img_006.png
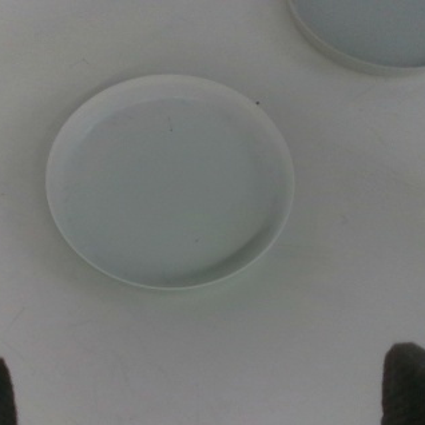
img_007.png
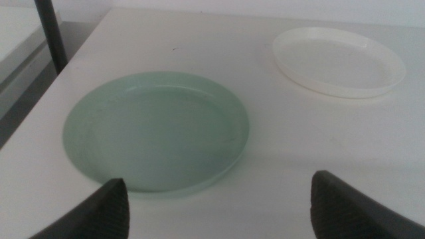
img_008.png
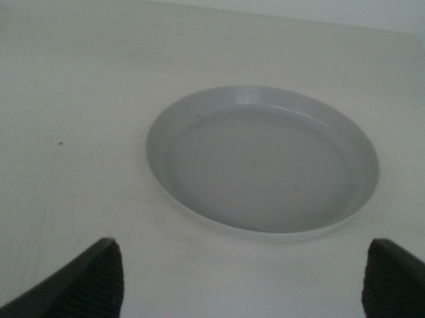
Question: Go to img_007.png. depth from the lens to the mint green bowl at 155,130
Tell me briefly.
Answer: Approximately 32.3 cm.

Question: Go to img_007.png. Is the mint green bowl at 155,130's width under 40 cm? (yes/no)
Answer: Yes.

